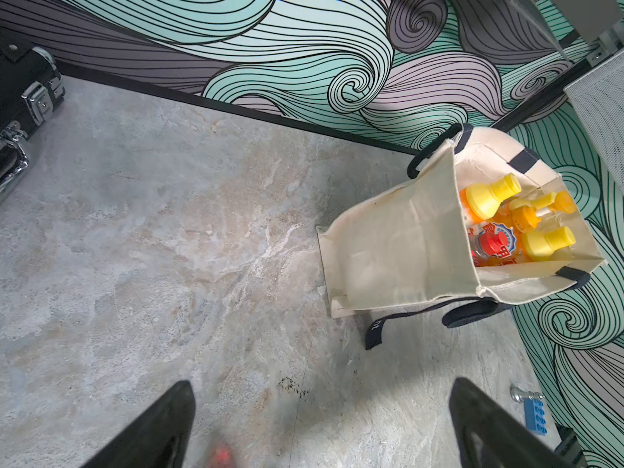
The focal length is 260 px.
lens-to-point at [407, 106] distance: 621 mm
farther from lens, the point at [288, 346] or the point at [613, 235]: The point at [613, 235]
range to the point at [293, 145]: 516 mm
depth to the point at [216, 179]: 414 mm
